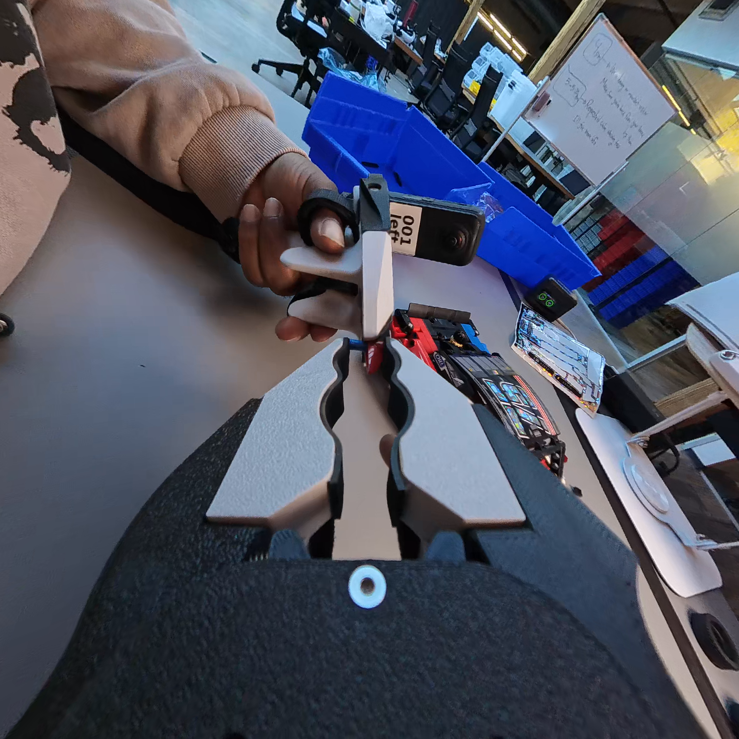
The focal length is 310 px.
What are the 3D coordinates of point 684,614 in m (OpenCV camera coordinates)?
(0.322, 0.250, 0.317)

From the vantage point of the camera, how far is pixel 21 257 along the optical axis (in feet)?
0.556

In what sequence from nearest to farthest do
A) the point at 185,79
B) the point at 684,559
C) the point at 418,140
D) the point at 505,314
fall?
the point at 185,79, the point at 684,559, the point at 505,314, the point at 418,140

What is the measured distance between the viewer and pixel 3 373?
0.145m

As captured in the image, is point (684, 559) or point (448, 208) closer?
point (448, 208)

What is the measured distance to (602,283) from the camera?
4408mm

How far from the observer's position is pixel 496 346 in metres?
0.437

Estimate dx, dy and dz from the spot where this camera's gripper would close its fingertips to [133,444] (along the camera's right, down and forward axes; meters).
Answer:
(-0.119, 0.052, 0.004)

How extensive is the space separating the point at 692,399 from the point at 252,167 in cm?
272.3

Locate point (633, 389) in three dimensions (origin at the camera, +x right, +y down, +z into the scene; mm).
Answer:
(418, 31, 491)

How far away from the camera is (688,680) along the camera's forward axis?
26.7 centimetres

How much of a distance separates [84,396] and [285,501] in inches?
6.15

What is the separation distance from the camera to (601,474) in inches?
15.36

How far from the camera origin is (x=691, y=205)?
3.496 meters

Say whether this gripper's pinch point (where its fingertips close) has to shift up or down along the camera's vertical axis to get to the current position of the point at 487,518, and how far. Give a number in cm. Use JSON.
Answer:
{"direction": "down", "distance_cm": 4.5}

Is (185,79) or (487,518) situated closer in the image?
(487,518)

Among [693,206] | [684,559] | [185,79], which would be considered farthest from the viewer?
[693,206]

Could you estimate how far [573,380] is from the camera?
0.469 m

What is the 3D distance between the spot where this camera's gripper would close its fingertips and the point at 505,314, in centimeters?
44.3

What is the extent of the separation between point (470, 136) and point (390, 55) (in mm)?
1133

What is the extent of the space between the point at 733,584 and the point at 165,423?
10.582 ft

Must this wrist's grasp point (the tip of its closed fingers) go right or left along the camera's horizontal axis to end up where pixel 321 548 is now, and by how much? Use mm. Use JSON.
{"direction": "left", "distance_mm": 27}

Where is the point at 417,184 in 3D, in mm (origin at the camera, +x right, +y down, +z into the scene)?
(99, -377, 633)

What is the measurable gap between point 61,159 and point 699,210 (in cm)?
525.9

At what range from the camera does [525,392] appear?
9.97 inches

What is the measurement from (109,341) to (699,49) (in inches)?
272.52

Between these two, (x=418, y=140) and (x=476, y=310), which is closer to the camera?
(x=476, y=310)
